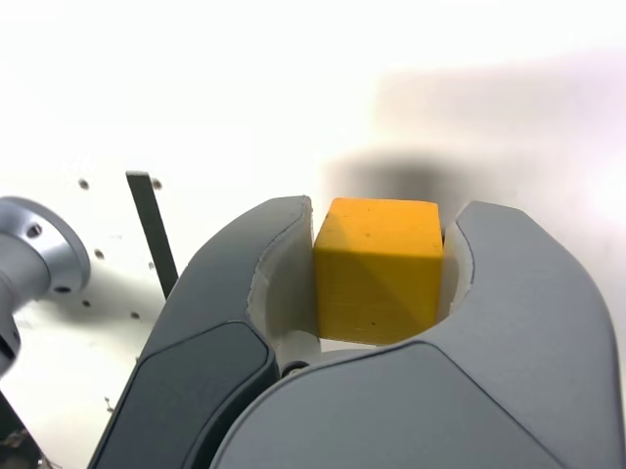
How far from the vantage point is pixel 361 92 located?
0.227 meters

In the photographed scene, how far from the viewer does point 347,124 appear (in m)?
0.238

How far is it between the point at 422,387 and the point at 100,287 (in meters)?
0.368

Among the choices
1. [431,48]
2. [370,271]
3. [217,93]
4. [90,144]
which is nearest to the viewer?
[370,271]

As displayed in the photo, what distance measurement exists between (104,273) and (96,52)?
0.189 metres

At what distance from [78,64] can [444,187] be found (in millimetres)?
254

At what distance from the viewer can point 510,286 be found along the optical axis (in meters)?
0.071

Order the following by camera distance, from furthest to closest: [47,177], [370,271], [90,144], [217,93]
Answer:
[47,177]
[90,144]
[217,93]
[370,271]

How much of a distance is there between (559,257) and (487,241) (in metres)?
0.014

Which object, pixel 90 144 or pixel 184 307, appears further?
pixel 90 144

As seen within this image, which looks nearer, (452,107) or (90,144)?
(452,107)

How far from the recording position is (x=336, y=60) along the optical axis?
0.723 feet

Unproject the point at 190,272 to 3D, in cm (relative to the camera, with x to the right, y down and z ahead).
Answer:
(-2.8, 0.9, 8.9)

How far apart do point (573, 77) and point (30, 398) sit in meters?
0.643

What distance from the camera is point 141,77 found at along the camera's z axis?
24.8cm

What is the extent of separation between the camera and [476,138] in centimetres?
22.7

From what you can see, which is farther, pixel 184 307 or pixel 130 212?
pixel 130 212

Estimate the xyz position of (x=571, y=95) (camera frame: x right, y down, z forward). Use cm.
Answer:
(14.3, -7.6, 20.6)

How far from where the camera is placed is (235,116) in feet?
0.816

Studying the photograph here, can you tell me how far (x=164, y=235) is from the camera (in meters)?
0.310

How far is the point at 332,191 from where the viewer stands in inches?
10.33

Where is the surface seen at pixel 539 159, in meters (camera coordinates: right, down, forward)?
(0.137, -0.045, 0.226)

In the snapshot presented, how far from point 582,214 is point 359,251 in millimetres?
204
